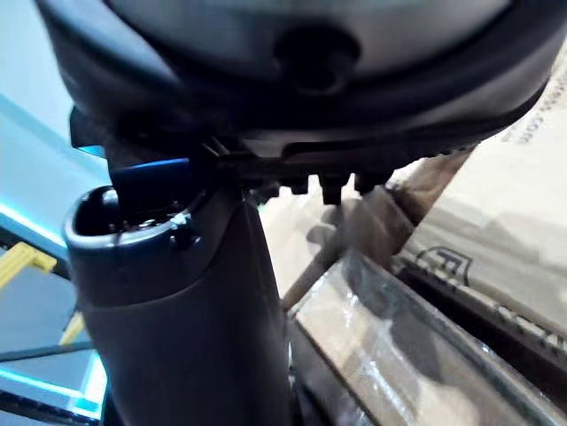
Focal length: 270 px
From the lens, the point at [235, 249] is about 6.2 centimeters away.
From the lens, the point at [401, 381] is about 7.3 centimeters away.
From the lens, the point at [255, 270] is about 6.8 centimeters away.
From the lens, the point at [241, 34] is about 4.8 centimeters away.
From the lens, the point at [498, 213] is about 9.1 centimeters away.
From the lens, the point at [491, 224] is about 9.1 centimeters away.
